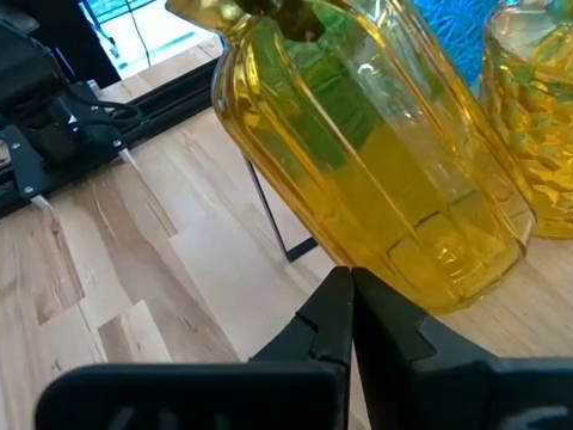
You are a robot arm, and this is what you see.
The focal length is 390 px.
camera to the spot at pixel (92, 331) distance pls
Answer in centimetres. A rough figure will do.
Estimated at 35 centimetres.
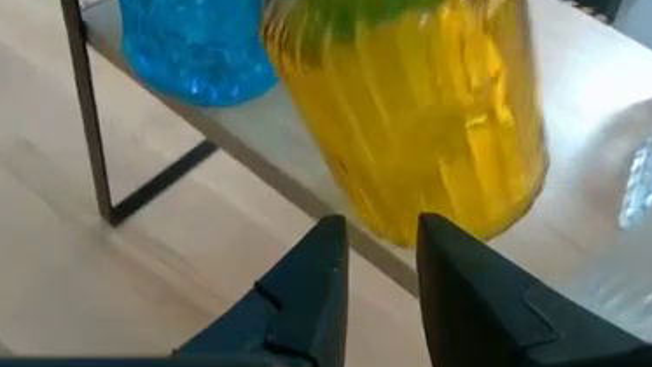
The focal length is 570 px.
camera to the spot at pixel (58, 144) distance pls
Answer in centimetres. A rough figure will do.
Estimated at 35 centimetres.
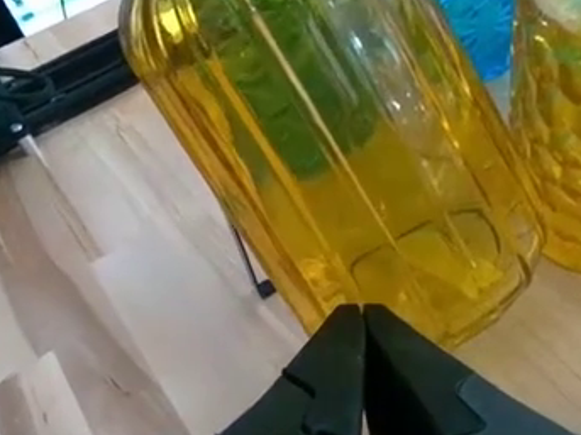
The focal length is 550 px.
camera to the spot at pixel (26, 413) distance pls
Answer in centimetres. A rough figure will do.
Estimated at 32 centimetres.
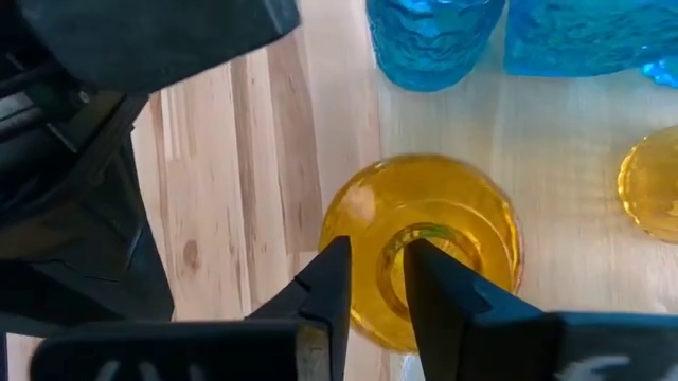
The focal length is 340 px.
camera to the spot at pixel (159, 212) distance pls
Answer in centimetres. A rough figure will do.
Estimated at 39 centimetres.
